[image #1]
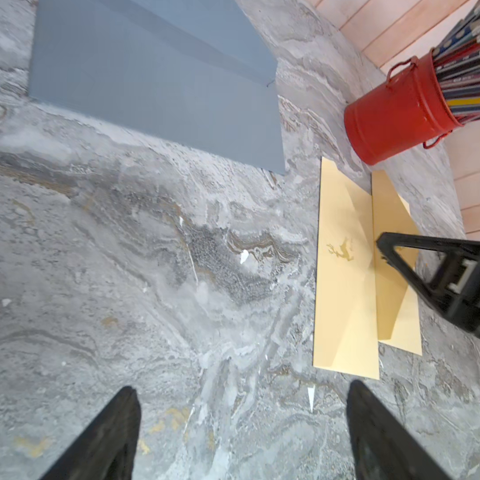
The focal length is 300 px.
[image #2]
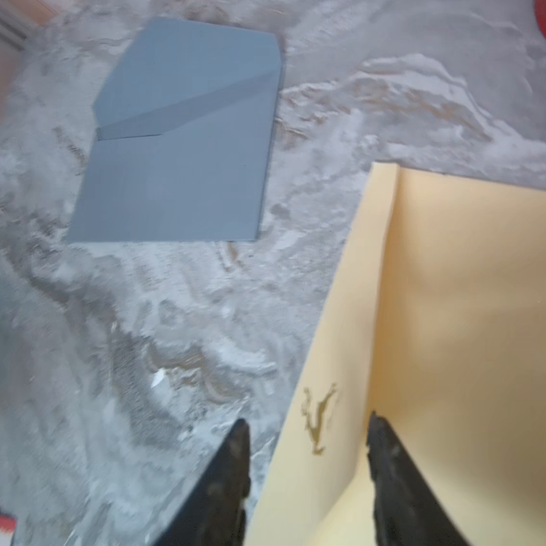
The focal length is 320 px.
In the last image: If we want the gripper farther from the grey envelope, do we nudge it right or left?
right
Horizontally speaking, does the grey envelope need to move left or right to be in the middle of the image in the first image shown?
right
